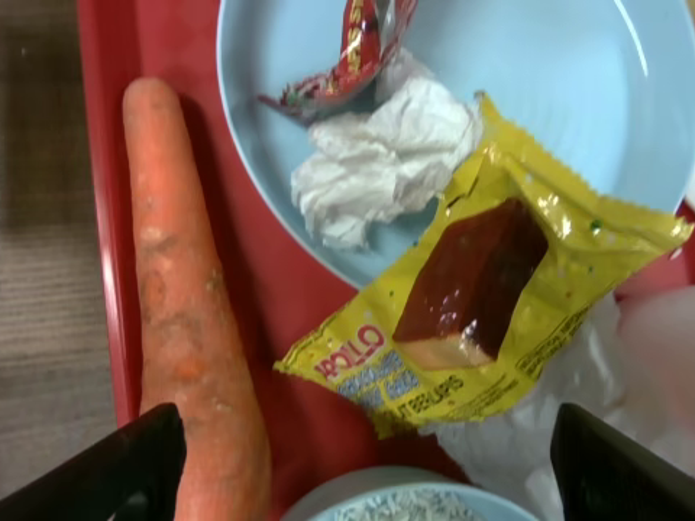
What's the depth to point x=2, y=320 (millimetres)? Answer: 165 millimetres
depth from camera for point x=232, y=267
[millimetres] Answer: 172 millimetres
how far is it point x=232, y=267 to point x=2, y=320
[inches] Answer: 3.1 inches
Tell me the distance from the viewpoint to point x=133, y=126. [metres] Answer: 0.153 metres
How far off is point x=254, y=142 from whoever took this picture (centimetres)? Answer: 16.4 centimetres
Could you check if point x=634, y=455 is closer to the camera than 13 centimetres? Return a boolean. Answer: true
